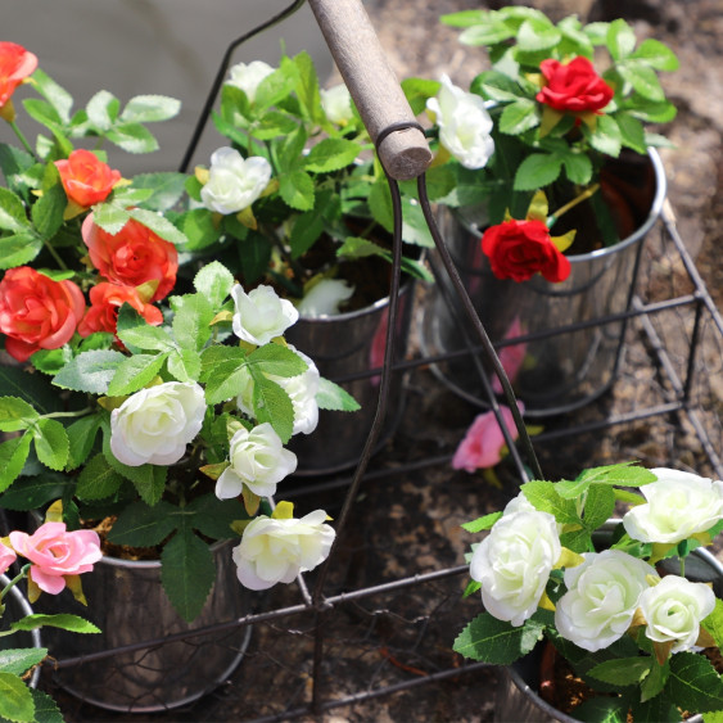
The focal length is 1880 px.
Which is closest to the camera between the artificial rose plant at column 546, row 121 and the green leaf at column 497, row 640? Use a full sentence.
In the depth comparison of the artificial rose plant at column 546, row 121 and the green leaf at column 497, row 640, the closer one is the green leaf.
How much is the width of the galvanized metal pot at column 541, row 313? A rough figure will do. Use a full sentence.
The galvanized metal pot at column 541, row 313 measures 4 inches across.
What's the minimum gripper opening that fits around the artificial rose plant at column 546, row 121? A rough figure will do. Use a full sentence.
For the artificial rose plant at column 546, row 121, the width is 5 inches.
